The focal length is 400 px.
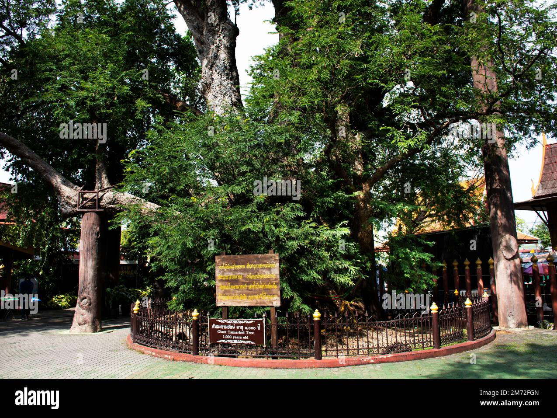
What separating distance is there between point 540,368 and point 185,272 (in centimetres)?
833

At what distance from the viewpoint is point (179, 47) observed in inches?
844

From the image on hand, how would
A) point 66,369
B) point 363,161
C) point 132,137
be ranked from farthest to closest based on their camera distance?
point 132,137 → point 363,161 → point 66,369

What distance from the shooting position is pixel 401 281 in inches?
540

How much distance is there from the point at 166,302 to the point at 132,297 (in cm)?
965

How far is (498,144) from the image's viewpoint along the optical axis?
13865 millimetres

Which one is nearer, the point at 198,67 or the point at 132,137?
the point at 132,137

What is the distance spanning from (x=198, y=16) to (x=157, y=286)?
1220cm

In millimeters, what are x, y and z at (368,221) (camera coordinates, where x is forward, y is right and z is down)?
(12479, 2784, 397)

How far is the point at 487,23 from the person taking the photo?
10.8 metres

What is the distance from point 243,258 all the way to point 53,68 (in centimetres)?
1264

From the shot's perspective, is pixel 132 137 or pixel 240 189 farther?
pixel 132 137

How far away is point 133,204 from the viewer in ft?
38.6

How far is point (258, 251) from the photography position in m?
10.1

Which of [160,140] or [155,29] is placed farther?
[155,29]

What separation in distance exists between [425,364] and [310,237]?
3.83 metres

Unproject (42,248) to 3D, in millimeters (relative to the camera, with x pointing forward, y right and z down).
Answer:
(23089, -13484, 2260)

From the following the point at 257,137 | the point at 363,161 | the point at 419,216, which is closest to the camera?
the point at 257,137

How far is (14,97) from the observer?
60.0ft

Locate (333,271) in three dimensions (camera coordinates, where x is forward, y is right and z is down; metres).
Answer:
(11.08, 1.52, 1.71)

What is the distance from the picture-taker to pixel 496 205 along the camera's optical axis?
45.9ft

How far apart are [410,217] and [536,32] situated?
6.11 metres

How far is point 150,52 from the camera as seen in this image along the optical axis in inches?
752
